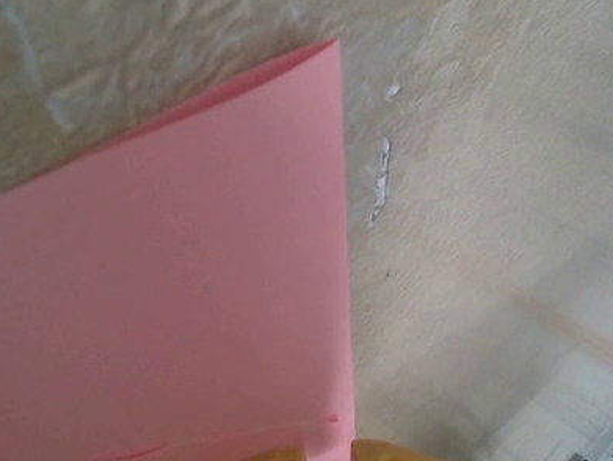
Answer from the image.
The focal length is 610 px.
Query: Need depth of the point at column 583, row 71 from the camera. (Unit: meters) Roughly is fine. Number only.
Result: 0.11
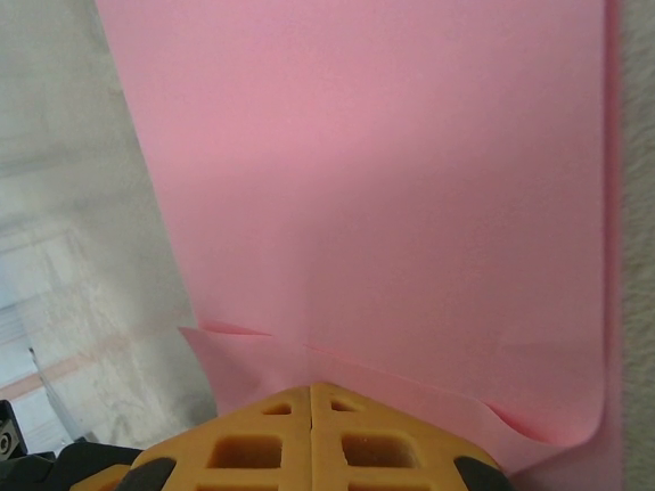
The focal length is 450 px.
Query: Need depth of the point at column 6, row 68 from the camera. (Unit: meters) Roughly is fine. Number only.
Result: 0.19
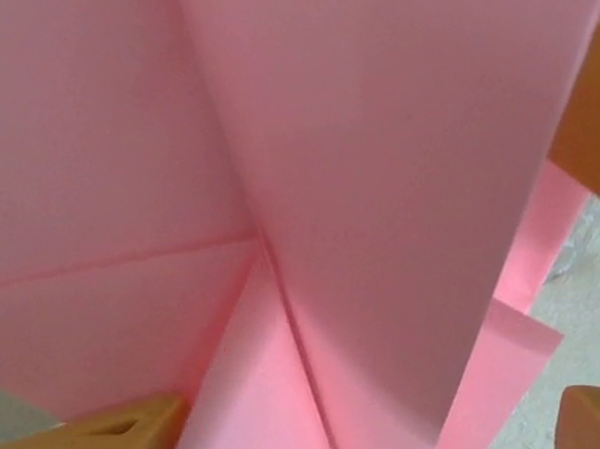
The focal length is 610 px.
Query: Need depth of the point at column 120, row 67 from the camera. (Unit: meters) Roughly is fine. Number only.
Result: 0.09
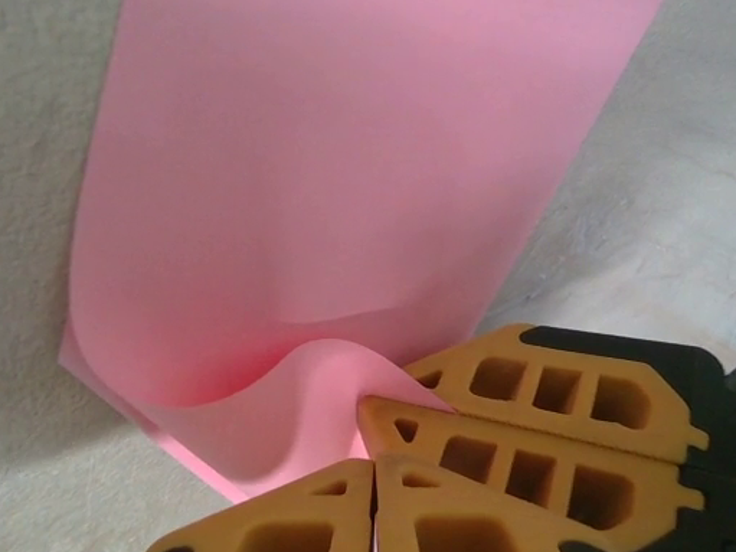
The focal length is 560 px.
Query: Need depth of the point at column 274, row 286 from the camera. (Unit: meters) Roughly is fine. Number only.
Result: 0.09
